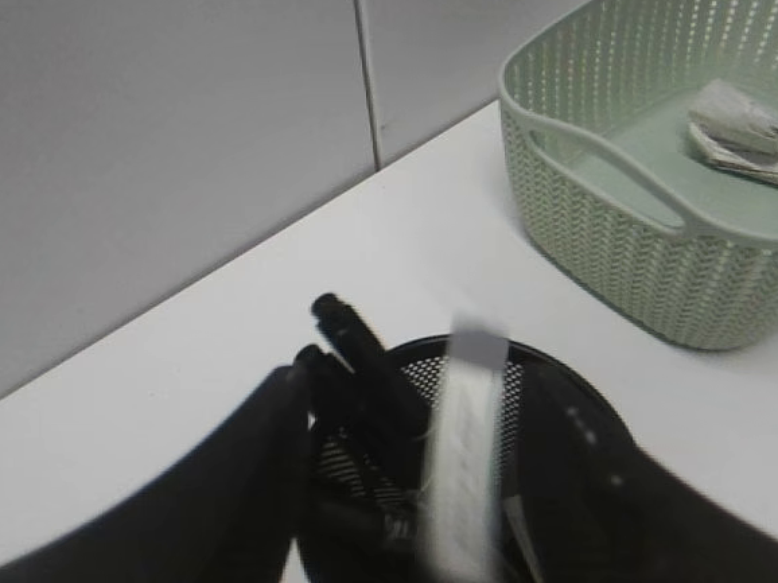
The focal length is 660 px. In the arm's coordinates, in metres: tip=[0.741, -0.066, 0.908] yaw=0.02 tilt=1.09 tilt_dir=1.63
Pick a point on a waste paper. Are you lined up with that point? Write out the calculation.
Waste paper: pixel (753, 139)
Spot straight below the gripper: (422, 541)
Error right in the picture ≈ 0.166 m
Error up in the picture ≈ 0.207 m
Picture right, in the arm's axes = (cos(yaw), sin(yaw)) = (cos(0.02), sin(0.02)) = (1.000, 0.020)
Picture up, in the arm's axes = (-sin(yaw), cos(yaw)) = (-0.020, 1.000)
Move = error right * picture right + error up * picture up = 0.166 * (1.000, 0.020) + 0.207 * (-0.020, 1.000) = (0.162, 0.210) m
New position = tip + move = (0.741, -0.066) + (0.162, 0.210) = (0.903, 0.144) m
Distance to move = sqrt(0.162^2 + 0.210^2) = 0.265 m
Lined up (within 0.02 m)? 0.265 >= 0.02, so no
